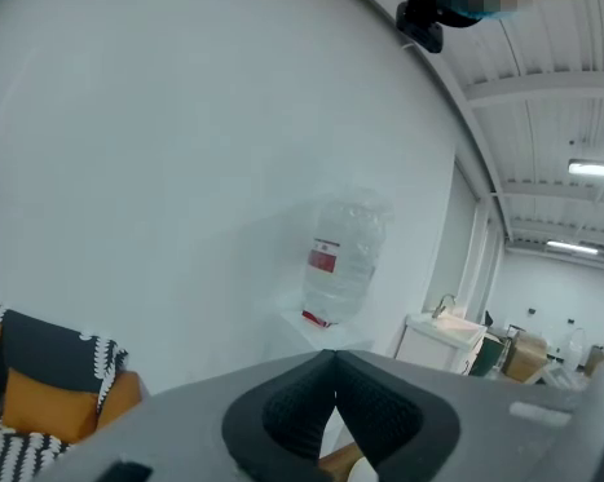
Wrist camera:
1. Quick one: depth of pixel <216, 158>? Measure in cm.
about 63.4 cm
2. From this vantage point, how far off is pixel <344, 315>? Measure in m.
about 0.665 m
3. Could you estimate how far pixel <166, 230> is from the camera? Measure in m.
about 0.588 m
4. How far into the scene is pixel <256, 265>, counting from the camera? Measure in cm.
about 73.4 cm
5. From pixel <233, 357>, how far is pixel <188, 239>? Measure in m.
about 0.492 m
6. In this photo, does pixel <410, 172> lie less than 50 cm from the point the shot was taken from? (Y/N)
N
